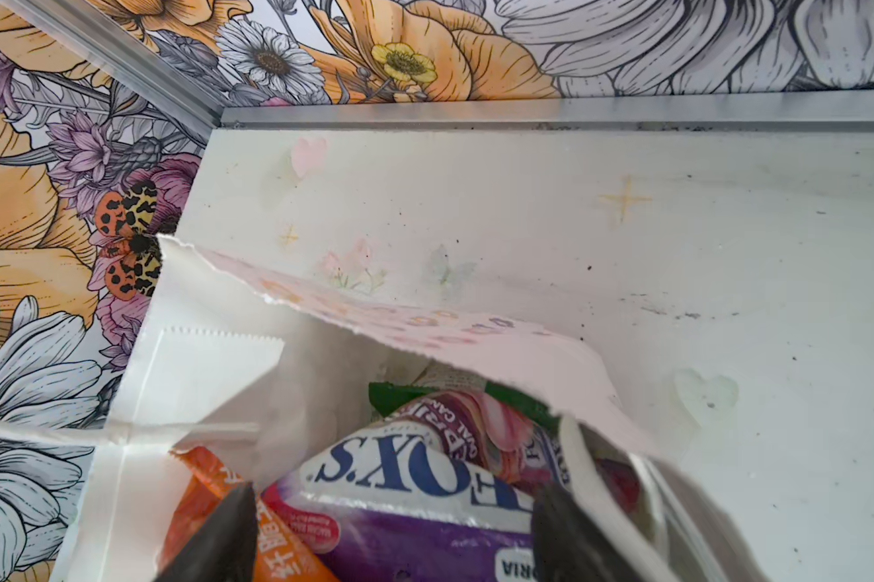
The remaining forward travel before the fingers are even with the purple packet at pixel 408,518 is 28 millimeters.
Looking through the camera, the paper bag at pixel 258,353 is about 166 millimeters away.
The horizontal offset in the image from the tool tip to the purple packet at pixel 408,518 is 6 millimeters to the right.
In the gripper frame, the vertical correction needed to align with the purple packet at pixel 408,518 is 43 millimeters down.
